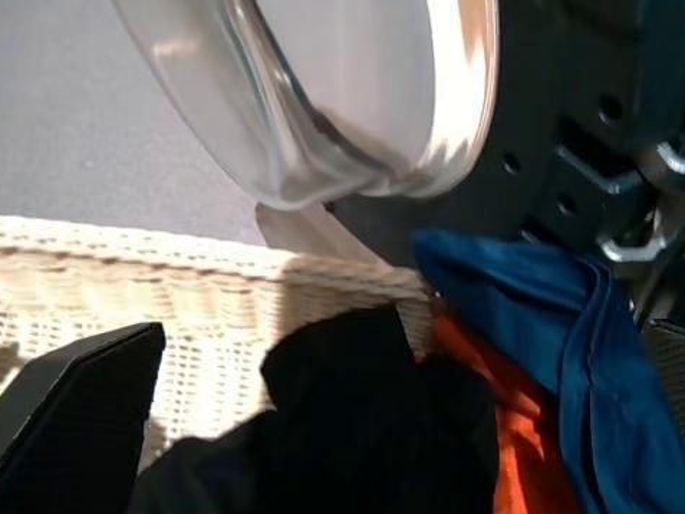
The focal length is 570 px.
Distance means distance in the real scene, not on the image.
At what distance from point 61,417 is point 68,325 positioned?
0.782ft

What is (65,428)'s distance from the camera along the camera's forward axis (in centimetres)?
7.2

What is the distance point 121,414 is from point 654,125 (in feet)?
0.590

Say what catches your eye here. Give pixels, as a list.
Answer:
- clothes (534,369)

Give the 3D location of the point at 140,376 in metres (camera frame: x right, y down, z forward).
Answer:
(-0.033, 0.020, 0.092)

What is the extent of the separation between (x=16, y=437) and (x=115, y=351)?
22mm

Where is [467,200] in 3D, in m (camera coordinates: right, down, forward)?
(0.059, -0.026, 0.264)

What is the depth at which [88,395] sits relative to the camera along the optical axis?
77 millimetres

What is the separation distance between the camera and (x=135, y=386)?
0.091 metres

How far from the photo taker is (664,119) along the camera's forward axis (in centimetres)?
18.3

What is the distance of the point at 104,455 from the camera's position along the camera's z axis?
0.081 metres

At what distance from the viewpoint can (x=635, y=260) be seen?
0.733ft

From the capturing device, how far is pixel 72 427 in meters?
0.074

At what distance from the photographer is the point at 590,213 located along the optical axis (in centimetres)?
21.4

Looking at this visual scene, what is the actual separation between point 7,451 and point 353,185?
212mm
